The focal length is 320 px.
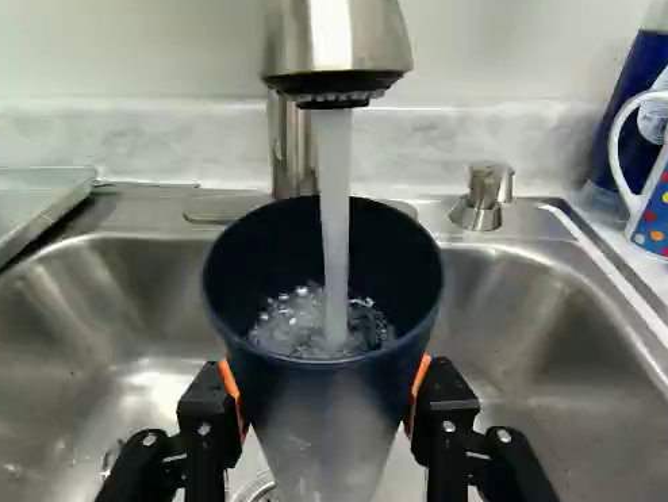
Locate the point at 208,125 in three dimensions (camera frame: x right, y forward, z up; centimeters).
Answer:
(-15.1, 40.1, 15.0)

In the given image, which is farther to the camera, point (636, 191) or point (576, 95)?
point (576, 95)

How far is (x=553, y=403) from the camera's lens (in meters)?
0.31

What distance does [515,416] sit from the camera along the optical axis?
0.35m

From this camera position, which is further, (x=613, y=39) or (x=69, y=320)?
(x=613, y=39)

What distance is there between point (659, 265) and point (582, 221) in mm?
82

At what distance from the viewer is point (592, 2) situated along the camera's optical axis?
34.6 cm

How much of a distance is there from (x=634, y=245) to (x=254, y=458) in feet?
1.51

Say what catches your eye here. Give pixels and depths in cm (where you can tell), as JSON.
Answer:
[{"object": "dark blue cup", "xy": [326, 390]}, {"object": "faucet", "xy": [334, 33], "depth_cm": 9.8}]

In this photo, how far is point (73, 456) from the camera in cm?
31.6

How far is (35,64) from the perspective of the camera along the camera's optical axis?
388 mm

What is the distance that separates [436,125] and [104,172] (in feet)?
1.40

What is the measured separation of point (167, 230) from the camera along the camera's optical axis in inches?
13.61

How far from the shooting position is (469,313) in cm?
35.5

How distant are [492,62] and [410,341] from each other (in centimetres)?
40.4

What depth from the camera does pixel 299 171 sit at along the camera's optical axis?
31.4cm

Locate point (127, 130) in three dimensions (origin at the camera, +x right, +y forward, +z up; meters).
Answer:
(-0.254, 0.406, 0.147)

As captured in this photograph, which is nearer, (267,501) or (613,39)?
(267,501)
